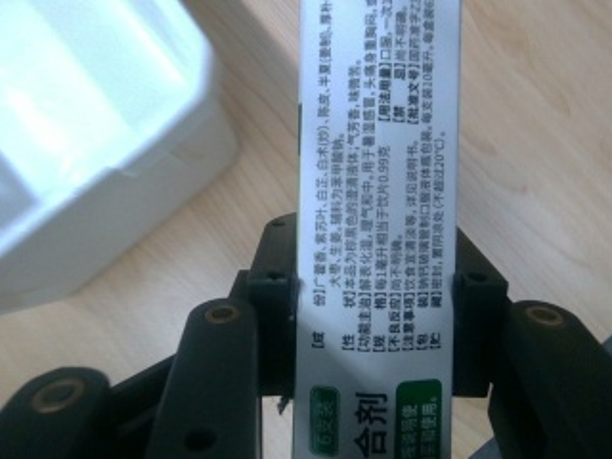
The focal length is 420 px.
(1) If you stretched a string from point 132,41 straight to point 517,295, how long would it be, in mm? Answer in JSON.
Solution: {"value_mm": 304}
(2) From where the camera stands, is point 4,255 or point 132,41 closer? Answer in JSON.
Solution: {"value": "point 4,255"}
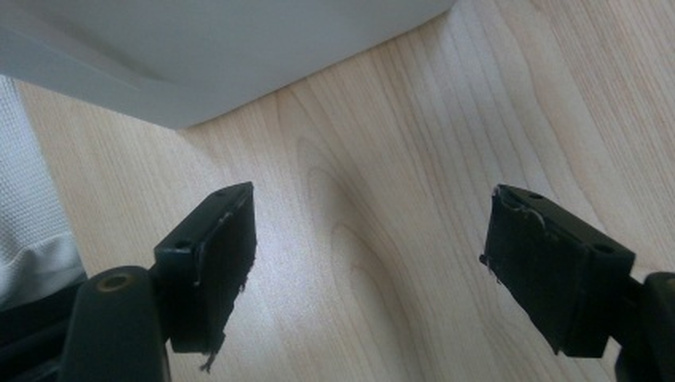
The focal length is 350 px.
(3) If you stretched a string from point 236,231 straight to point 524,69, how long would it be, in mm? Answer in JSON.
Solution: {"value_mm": 154}
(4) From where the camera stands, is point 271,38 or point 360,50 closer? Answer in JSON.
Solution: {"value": "point 271,38"}
